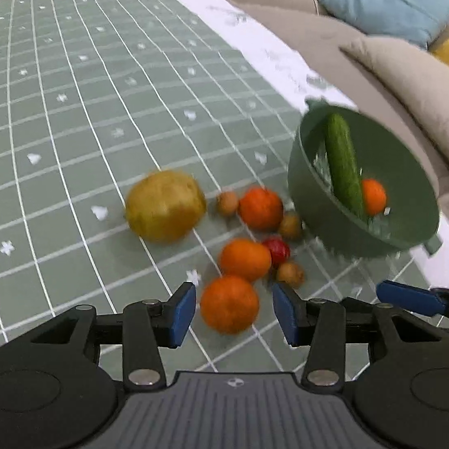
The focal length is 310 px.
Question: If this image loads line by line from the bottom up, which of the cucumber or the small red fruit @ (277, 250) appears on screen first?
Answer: the small red fruit

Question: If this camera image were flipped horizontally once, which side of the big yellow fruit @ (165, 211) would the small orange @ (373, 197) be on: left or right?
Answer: left

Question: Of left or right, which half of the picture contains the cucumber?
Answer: right

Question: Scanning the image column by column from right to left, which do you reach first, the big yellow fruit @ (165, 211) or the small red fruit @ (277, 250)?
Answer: the small red fruit

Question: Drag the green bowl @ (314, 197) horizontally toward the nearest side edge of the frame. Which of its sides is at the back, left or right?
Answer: left

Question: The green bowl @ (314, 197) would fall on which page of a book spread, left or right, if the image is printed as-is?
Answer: right

